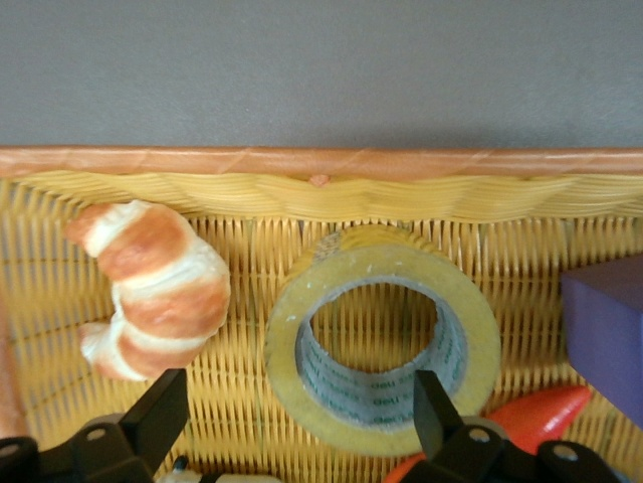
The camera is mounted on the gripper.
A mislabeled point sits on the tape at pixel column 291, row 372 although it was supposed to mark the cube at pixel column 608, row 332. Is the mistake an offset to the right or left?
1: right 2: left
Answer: 2
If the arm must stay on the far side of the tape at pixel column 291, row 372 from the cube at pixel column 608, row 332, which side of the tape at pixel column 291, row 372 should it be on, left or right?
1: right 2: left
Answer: 2
